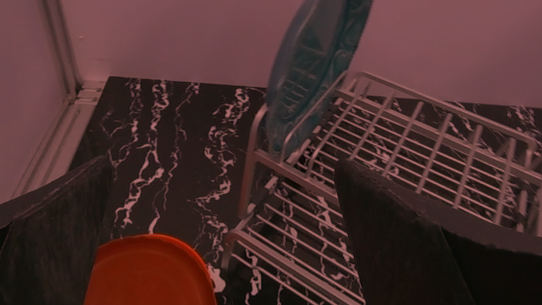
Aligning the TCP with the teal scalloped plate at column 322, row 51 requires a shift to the right.
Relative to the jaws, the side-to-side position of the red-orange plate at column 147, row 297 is 0.094 m left.
